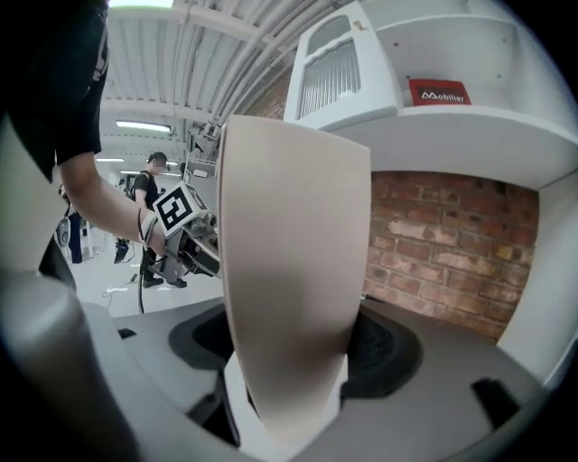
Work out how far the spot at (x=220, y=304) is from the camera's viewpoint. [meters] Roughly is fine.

0.07m.

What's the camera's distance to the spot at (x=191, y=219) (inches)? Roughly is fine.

7in.

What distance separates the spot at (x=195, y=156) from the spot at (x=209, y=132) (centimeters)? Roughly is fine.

74cm.

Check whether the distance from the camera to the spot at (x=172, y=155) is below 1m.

No.

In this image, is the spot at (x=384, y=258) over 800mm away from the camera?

No.

